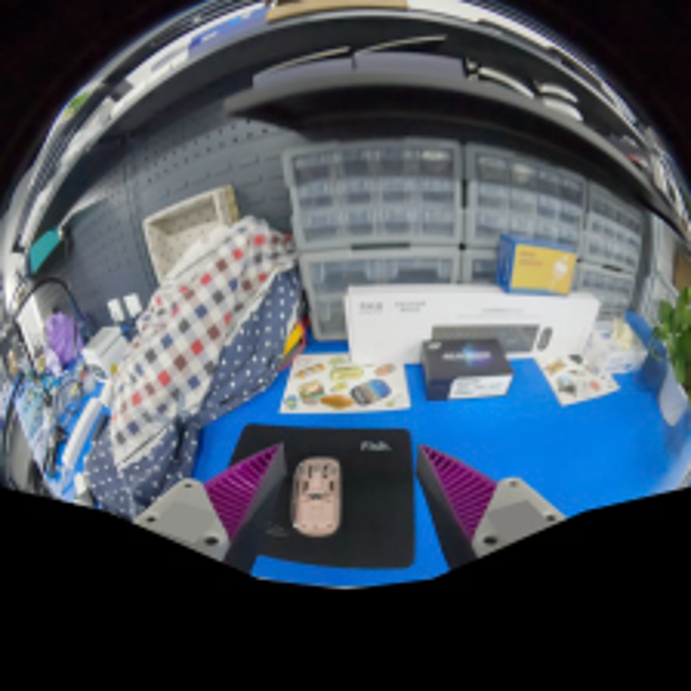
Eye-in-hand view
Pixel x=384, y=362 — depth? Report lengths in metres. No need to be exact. about 0.49 metres
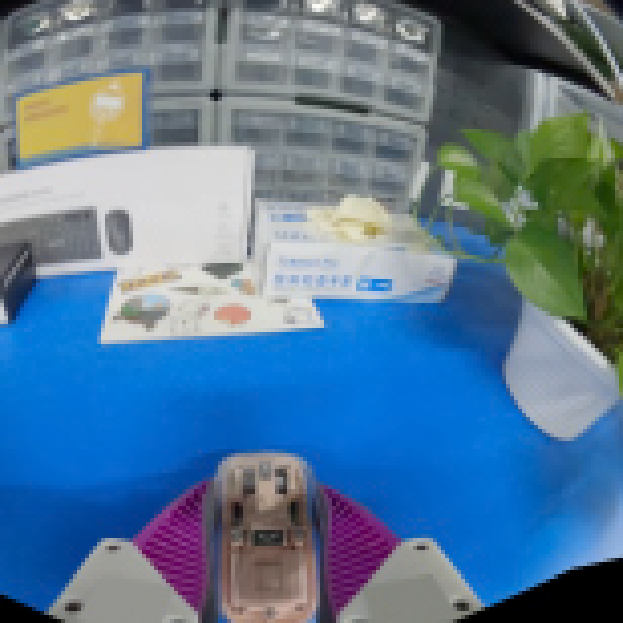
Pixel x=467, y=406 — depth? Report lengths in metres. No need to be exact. about 0.29 metres
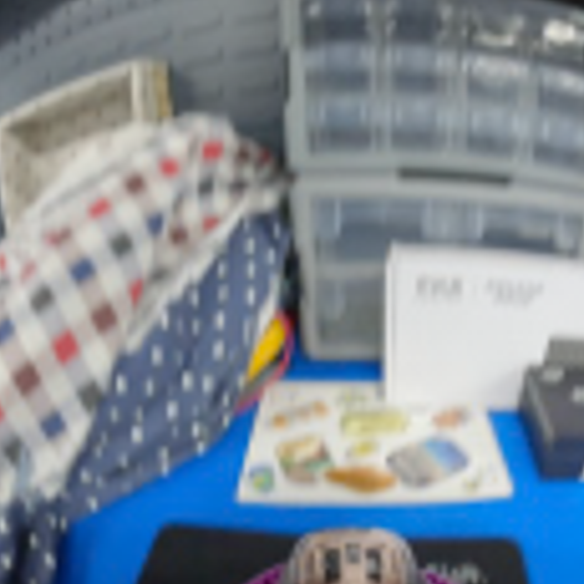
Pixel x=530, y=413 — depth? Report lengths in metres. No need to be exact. about 0.32 metres
